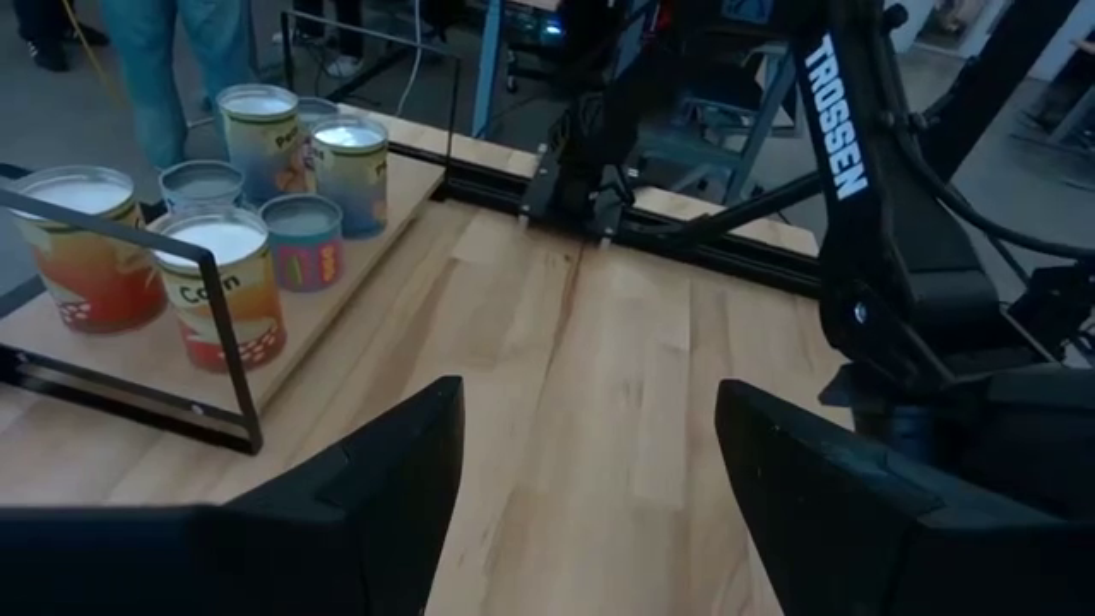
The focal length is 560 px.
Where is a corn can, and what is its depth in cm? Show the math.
Pixel: (348, 136)
Edge pixels: (349, 117), (349, 236)
Span in pixels = 236 − 117 = 119 px
Actual span ≈ 11.0 cm
Distance from the camera = focal length × actual span ÷ span in pixels = 560 × 11.0 ÷ 119 = 51.8 cm
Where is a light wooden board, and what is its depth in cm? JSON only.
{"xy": [139, 356], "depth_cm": 39.5}
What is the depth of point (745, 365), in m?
0.586
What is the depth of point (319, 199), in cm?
48.0
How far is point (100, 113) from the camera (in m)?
2.425
